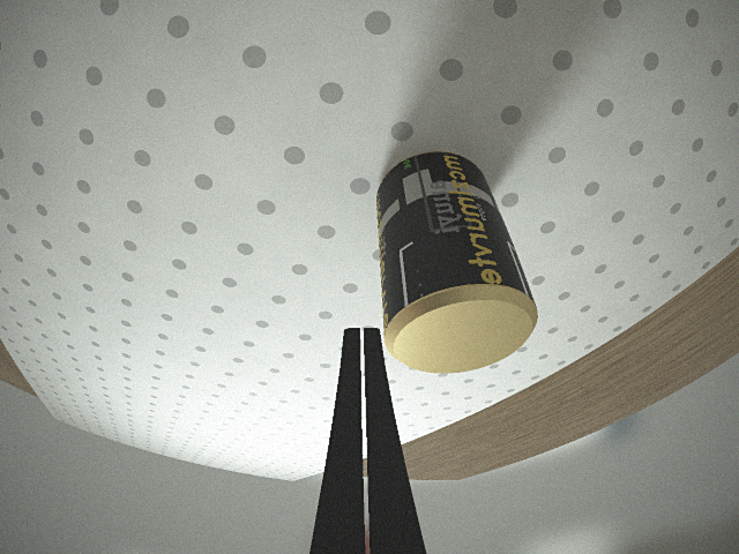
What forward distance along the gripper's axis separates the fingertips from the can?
1.6 inches.
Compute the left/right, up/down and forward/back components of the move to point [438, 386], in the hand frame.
Right 4.0 inches; down 11.5 inches; forward 9.6 inches.
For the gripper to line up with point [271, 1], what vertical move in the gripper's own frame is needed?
Up 4.6 inches.
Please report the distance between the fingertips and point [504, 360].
14.4 inches.
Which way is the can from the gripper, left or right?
Right.
